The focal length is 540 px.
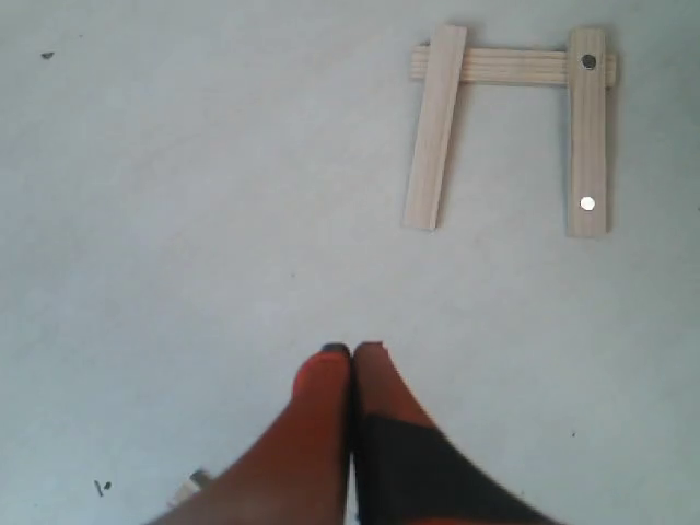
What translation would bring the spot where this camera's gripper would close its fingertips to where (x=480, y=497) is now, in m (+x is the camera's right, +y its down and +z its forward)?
(0.014, -0.001, -0.055)

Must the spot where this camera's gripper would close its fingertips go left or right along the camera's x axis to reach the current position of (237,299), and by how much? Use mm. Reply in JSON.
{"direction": "left", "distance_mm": 61}

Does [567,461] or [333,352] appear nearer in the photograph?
[333,352]

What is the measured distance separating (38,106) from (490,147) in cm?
25.0

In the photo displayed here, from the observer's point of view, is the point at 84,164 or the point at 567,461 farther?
the point at 84,164

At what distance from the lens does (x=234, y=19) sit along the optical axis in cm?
30.7

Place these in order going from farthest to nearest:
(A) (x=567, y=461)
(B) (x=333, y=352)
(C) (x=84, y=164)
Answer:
(C) (x=84, y=164) → (A) (x=567, y=461) → (B) (x=333, y=352)

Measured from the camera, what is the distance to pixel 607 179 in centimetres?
29.5

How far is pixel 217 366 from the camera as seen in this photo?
0.284 m

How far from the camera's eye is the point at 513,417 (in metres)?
0.280

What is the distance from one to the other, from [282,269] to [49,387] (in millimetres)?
134

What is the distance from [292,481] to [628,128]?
0.296 meters

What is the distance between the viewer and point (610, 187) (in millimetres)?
294

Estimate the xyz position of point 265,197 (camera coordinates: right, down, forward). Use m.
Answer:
(-0.045, -0.022, 0.295)

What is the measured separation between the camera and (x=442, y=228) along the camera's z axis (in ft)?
0.958

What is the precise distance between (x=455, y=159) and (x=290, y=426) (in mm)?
235

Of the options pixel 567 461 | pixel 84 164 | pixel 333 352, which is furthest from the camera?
pixel 84 164

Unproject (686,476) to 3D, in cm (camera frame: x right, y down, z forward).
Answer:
(17.2, 12.1, 27.6)

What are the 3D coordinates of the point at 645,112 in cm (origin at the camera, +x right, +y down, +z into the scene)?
(16.4, -6.9, 30.0)

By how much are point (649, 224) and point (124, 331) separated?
286 mm

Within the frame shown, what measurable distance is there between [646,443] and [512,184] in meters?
0.149

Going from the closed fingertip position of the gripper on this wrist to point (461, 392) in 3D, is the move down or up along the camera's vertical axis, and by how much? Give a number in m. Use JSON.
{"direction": "down", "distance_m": 0.048}

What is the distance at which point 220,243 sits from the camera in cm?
29.2

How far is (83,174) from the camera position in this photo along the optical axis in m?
0.297

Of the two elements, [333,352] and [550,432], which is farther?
[550,432]

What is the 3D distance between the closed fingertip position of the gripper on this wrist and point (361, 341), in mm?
167

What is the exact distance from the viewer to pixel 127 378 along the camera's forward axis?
0.283 meters
